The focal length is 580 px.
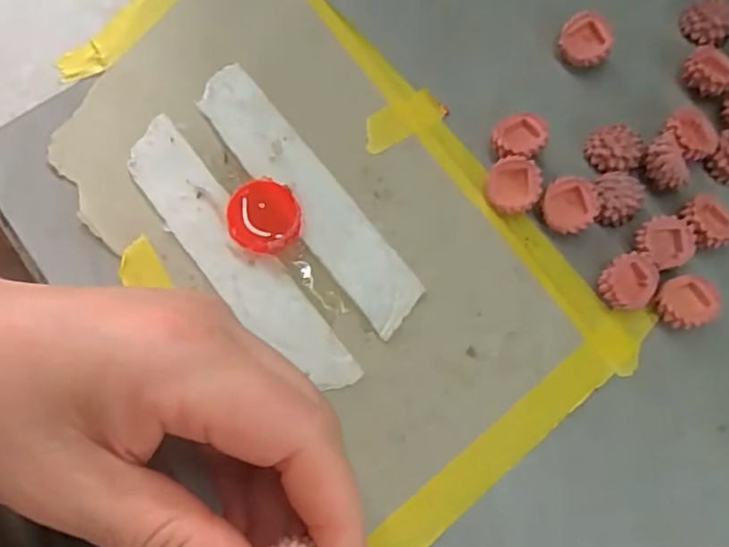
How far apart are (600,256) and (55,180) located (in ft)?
0.671

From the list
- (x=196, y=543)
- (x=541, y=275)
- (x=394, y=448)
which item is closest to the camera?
(x=196, y=543)

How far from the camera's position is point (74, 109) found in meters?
0.222

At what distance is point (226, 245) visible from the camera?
0.679 ft

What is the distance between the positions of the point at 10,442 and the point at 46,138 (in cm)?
12.9

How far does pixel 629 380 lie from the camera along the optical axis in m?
0.208

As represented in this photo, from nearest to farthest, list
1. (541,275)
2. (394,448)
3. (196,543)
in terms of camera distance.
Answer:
(196,543) < (394,448) < (541,275)

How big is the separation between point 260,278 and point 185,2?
0.396 ft

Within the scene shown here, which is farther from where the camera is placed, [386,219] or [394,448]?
[386,219]

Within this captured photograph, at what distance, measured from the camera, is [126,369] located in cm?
13.0

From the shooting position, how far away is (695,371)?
0.211 metres

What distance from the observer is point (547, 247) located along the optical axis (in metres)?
0.220

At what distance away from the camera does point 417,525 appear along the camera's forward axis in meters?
0.190

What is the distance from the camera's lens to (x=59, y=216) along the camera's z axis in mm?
213

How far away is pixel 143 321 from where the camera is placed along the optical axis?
13.8cm

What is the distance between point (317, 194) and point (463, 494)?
0.382 ft

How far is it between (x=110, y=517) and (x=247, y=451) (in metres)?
0.037

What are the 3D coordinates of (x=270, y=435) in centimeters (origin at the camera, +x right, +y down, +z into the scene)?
(-2.2, 3.8, 13.5)

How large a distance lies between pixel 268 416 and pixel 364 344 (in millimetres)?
73

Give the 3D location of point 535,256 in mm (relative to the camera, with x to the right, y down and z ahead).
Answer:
(63, -6, 219)

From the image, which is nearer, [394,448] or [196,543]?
[196,543]

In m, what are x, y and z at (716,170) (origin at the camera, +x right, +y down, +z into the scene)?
(0.135, -0.039, 0.229)
